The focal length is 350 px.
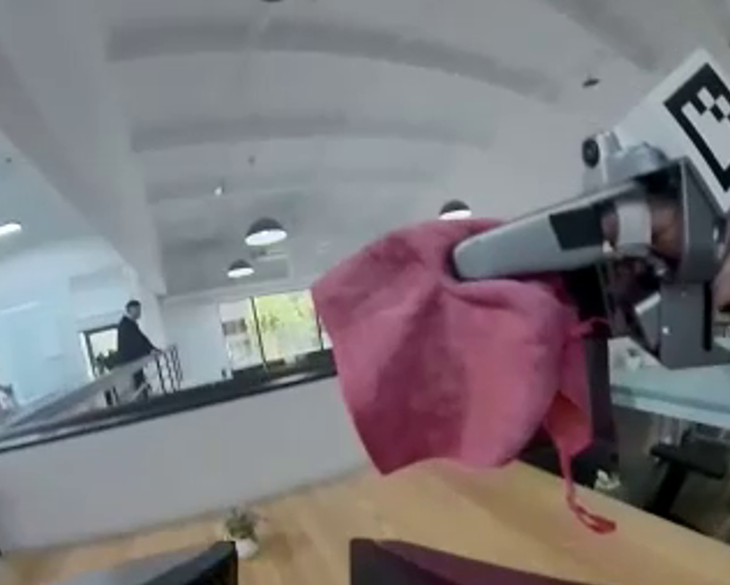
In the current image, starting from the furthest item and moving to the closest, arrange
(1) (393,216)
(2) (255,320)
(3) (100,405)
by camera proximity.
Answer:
(1) (393,216)
(2) (255,320)
(3) (100,405)

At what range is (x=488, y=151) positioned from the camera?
19.861ft

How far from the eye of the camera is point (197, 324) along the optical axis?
5.256 m

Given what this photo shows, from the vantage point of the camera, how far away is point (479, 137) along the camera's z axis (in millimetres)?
5904

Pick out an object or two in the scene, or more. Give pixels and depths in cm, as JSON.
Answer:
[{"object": "cloth", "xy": [458, 357], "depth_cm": 18.7}]

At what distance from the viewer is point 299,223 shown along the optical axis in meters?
6.584

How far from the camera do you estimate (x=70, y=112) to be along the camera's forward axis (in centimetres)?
139.0

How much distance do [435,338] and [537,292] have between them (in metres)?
0.057

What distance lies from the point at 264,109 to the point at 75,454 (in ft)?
14.580

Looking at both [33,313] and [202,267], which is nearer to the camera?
[33,313]

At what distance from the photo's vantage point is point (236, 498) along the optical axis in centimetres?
63.8

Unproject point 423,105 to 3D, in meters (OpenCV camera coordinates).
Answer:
(0.852, -2.589, 4.792)

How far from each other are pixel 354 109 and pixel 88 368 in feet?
16.511

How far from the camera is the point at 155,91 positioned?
3079mm

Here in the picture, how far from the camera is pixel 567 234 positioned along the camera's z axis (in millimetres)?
168

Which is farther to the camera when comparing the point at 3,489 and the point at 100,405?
the point at 100,405

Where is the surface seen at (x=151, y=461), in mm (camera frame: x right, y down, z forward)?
(-444, 341, 576)

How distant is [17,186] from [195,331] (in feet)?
10.987
